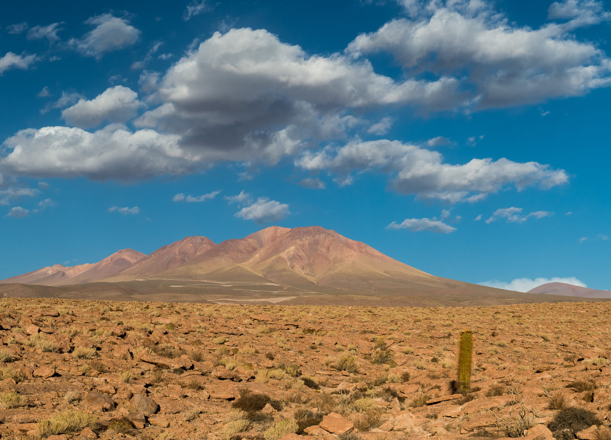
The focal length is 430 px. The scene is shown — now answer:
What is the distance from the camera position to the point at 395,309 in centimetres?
5206

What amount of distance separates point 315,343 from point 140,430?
14435mm

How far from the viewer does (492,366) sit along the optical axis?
769 inches

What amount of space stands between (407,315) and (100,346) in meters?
31.0

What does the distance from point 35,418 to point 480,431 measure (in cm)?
1133

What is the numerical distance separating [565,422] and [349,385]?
341 inches

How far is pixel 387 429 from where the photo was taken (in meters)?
12.2

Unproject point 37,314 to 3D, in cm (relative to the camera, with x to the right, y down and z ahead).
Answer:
(-1417, 498, 2294)

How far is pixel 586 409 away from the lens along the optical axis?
10695 millimetres

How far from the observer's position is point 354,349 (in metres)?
24.7

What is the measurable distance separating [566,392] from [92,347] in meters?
16.8

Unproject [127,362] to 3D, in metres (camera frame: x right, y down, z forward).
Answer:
(-6.95, 5.56, 16.94)

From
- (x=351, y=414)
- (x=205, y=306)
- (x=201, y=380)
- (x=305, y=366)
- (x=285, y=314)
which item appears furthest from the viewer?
(x=205, y=306)

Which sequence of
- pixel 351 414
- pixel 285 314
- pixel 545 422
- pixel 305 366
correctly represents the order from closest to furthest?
pixel 545 422 → pixel 351 414 → pixel 305 366 → pixel 285 314

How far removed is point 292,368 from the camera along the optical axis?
19.2 meters

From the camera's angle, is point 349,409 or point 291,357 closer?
point 349,409

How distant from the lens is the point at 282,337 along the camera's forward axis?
25625 mm

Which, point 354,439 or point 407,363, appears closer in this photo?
point 354,439

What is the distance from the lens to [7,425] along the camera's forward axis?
10.5 metres

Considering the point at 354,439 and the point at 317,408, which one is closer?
the point at 354,439

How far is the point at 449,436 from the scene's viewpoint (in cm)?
1115

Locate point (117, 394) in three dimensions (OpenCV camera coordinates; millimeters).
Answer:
(-5957, 5512, 13734)

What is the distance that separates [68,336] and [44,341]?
1.68 metres
